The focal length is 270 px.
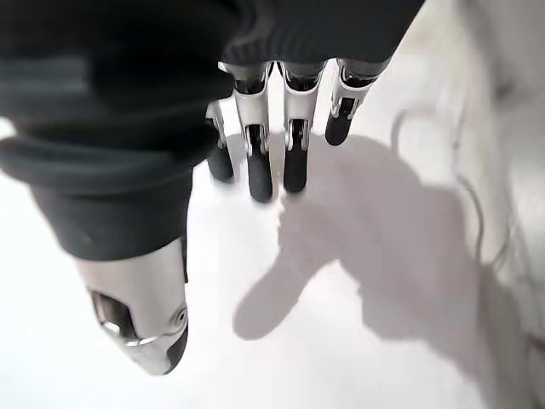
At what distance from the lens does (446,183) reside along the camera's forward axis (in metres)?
0.235

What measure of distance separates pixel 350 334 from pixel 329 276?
4.5 cm

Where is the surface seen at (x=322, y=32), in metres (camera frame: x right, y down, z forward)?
(0.016, -0.048, 0.071)

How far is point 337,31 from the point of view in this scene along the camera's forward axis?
0.234 ft

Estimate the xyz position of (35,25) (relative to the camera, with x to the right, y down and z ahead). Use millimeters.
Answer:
(-30, -26, 36)

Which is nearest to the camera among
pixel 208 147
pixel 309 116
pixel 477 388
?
pixel 208 147

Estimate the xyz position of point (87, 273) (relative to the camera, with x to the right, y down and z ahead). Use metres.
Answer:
(-0.041, 0.013, 0.064)

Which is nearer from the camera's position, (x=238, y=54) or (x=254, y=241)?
(x=238, y=54)

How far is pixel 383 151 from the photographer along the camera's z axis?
240 millimetres

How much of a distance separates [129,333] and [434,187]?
0.832 ft

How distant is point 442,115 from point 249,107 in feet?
0.685

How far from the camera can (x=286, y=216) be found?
226 mm

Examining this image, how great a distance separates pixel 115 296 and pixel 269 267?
15.8 centimetres

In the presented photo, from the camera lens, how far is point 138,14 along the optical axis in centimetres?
4.0

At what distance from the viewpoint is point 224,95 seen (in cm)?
6.1

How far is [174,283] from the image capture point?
0.074 m

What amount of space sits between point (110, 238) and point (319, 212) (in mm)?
189

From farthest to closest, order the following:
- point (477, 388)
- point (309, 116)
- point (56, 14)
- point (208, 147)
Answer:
point (477, 388)
point (309, 116)
point (208, 147)
point (56, 14)

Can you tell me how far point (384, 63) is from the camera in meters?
0.104

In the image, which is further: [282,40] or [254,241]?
[254,241]

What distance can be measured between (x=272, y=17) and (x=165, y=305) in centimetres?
7.6

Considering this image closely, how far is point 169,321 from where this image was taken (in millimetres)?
76

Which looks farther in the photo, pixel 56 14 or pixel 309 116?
pixel 309 116
